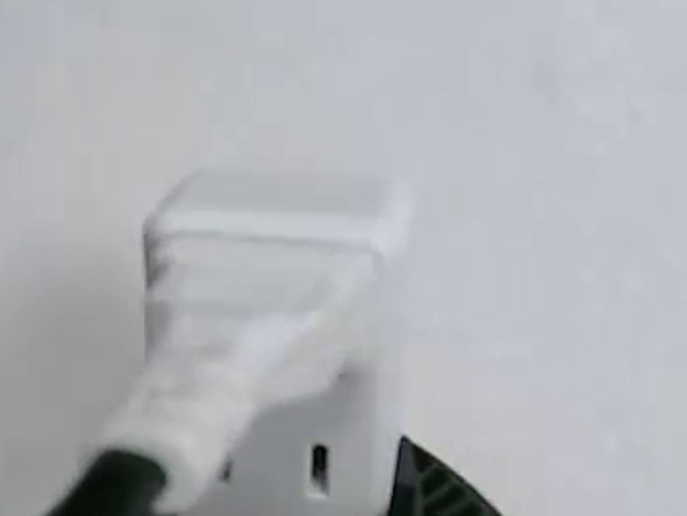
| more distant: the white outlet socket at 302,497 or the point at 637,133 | point at 637,133 |
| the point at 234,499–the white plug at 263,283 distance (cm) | 3.1 |
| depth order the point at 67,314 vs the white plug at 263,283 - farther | point at 67,314 |
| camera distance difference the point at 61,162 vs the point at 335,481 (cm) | 6.4 |
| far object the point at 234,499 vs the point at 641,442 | point at 641,442 |
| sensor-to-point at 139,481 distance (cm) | 8.2 |
